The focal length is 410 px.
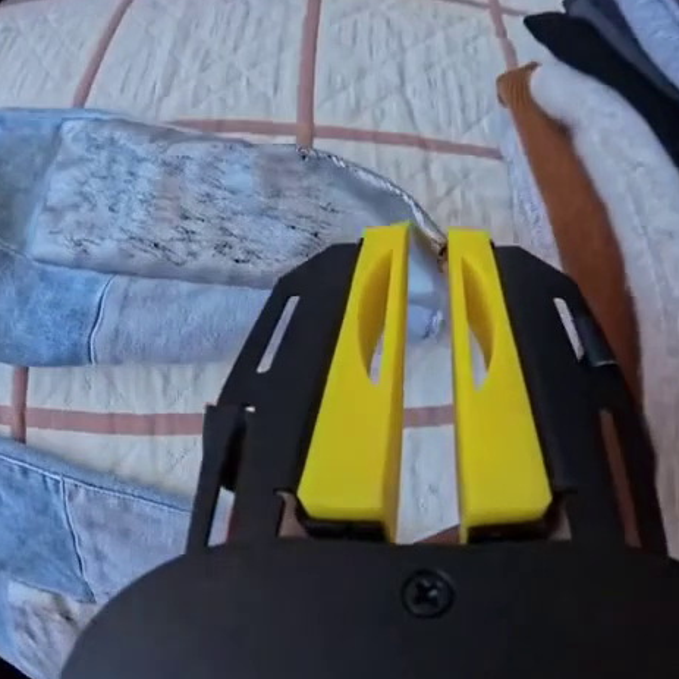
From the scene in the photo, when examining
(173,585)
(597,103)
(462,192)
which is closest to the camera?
(173,585)

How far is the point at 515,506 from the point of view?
6.0cm

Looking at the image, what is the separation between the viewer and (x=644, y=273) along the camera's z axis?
15.1 cm

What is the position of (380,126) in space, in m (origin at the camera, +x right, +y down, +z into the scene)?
(0.027, -0.164, 0.291)

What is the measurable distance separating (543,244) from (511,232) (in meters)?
0.05

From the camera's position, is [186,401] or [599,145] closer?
[599,145]

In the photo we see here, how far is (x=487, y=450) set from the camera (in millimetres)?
67

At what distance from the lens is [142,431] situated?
0.24 metres

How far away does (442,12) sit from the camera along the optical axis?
31.9 cm

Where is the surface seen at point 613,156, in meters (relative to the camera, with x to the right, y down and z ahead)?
(0.134, -0.090, 0.159)

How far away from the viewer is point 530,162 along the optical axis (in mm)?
244

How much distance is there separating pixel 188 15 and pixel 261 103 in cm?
14.1

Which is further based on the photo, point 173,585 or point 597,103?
point 597,103

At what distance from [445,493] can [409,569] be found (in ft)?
0.70

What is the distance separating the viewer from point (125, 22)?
0.967 feet

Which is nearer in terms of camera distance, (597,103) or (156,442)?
(597,103)

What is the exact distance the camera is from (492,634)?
43 millimetres

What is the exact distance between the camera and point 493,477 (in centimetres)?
6.4

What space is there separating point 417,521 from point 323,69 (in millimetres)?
345

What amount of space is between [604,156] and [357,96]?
0.678 feet

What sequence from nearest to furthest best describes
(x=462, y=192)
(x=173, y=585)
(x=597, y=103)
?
(x=173, y=585)
(x=597, y=103)
(x=462, y=192)

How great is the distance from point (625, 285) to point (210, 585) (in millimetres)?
210

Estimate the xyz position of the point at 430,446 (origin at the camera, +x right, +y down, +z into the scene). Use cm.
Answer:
(5.5, 6.8, 25.0)
